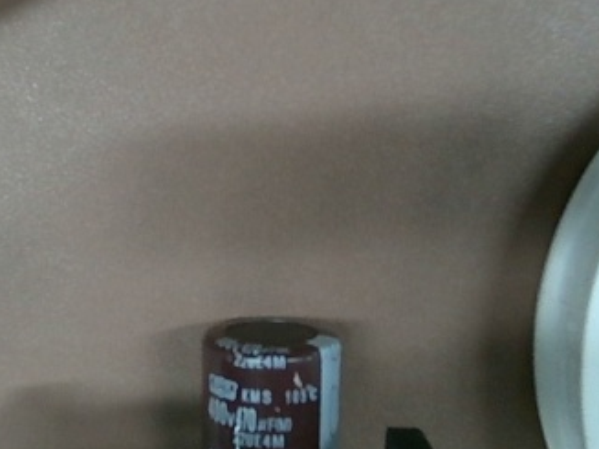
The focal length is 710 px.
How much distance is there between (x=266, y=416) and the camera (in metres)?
0.15

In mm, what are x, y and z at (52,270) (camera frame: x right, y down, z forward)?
(-59, 11, 165)

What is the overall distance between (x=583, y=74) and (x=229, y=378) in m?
0.11

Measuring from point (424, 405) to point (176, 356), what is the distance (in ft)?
0.20

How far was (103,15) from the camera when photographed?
0.16 meters

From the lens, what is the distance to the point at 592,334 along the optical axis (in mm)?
151

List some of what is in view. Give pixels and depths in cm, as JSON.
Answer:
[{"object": "electrolytic capacitor", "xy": [266, 442], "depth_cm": 14.8}]

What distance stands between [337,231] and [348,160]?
0.67 inches

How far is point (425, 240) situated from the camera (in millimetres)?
171

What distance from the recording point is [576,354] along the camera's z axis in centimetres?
15.5

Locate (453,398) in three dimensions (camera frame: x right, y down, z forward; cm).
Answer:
(3.6, 4.1, 17.6)

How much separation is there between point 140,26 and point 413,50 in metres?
0.06

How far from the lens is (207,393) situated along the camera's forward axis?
154mm

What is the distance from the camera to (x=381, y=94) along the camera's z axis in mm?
167

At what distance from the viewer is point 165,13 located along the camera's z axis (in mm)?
160
